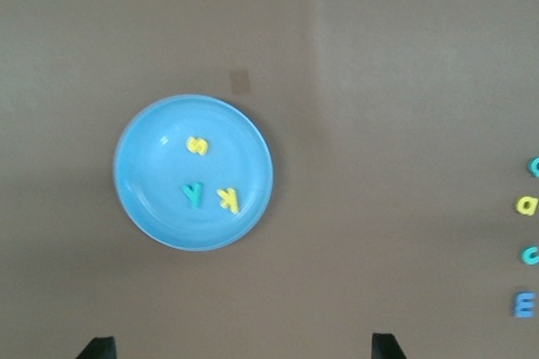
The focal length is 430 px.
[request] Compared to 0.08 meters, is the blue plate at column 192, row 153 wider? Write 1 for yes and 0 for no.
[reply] 1
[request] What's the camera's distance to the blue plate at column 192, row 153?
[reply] Depth: 22.0 inches.
